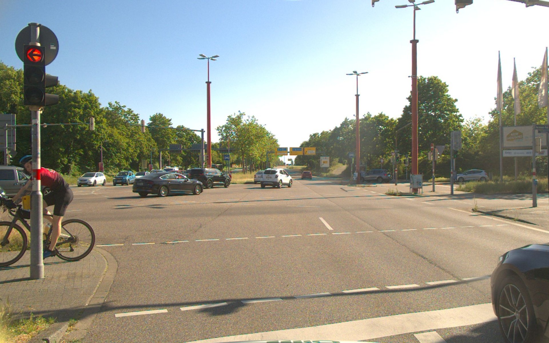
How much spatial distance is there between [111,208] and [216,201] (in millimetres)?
5096

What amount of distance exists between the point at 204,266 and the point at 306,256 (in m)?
1.99

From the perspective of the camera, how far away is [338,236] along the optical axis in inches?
443

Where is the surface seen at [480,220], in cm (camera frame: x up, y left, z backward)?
(-159, -655, -1500)

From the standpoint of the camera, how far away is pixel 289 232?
11.7m

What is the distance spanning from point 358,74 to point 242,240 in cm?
4823

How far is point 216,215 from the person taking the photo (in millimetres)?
15954

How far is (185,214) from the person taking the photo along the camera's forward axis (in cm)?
1618

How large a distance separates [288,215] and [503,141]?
84.1 ft

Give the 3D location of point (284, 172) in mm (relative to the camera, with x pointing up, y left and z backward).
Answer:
(-314, -517, -41315)

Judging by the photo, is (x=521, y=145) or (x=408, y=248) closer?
(x=408, y=248)

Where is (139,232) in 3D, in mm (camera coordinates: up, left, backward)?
(-1534, 3520, -11655)

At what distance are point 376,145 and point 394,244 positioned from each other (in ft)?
221

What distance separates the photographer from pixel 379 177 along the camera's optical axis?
60094mm

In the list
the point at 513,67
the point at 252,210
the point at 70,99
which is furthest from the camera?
the point at 70,99

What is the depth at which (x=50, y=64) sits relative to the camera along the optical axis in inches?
264

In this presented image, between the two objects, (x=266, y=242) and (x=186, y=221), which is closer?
(x=266, y=242)

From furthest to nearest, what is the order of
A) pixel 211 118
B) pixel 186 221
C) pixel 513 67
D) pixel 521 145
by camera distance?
pixel 211 118 → pixel 513 67 → pixel 521 145 → pixel 186 221

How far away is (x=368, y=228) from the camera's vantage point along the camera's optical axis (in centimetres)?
1257

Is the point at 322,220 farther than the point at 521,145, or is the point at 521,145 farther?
the point at 521,145

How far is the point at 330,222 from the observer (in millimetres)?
14071

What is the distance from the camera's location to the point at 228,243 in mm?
10013

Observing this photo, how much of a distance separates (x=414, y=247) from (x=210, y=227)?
553 centimetres
